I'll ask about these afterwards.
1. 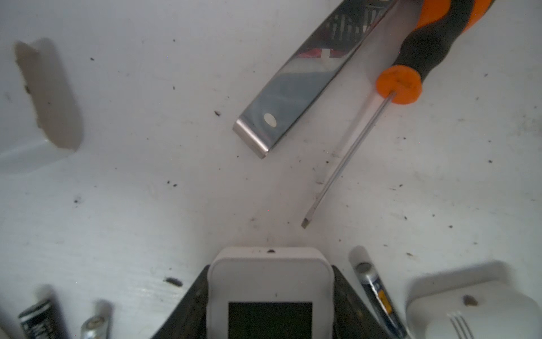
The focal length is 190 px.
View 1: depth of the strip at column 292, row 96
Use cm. 8.4
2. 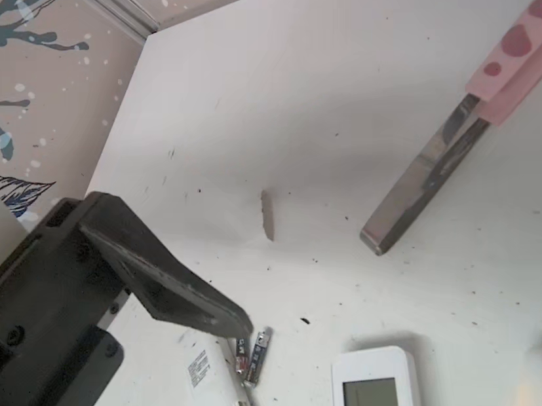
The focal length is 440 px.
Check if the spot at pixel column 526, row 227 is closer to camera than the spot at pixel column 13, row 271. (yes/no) No
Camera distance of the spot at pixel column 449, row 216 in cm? 31.1
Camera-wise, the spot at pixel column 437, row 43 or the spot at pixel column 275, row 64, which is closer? spot at pixel column 437, row 43
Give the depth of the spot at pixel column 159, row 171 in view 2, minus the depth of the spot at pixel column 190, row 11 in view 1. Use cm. 49.2
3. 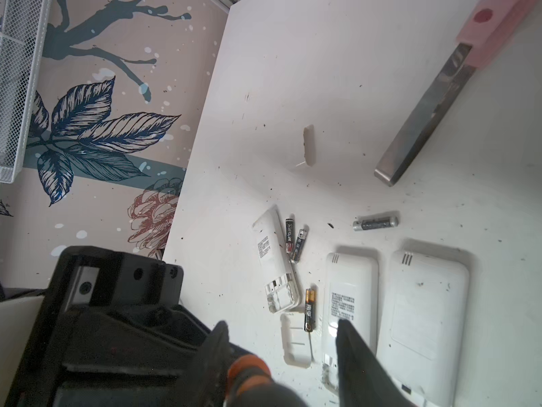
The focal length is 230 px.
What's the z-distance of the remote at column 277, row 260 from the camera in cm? 30.5
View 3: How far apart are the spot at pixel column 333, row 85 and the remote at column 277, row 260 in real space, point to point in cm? 22.7
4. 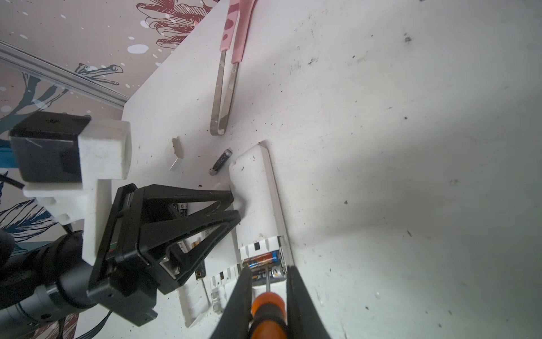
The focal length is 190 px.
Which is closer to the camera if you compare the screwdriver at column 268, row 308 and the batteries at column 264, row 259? screwdriver
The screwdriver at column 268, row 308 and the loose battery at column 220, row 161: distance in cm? 20.8
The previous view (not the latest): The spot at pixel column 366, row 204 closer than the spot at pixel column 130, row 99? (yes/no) Yes
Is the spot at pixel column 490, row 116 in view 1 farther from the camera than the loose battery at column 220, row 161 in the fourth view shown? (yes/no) No
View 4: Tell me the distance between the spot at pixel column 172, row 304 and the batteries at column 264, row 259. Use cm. 19.5
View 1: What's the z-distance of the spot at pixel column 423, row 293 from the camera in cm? 9.8
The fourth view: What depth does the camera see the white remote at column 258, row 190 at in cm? 18.9
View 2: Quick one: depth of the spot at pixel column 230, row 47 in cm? 58.2
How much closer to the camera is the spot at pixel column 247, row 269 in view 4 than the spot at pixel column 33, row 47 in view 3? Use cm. 36.9
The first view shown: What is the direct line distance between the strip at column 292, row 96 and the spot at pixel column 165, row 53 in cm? 6.9
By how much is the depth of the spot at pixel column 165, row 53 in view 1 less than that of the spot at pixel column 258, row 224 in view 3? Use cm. 25.0
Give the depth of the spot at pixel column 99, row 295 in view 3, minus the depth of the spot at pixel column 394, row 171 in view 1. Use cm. 3.6
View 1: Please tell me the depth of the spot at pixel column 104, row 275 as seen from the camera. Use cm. 9.6
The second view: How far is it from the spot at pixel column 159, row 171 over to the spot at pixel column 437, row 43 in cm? 36.6
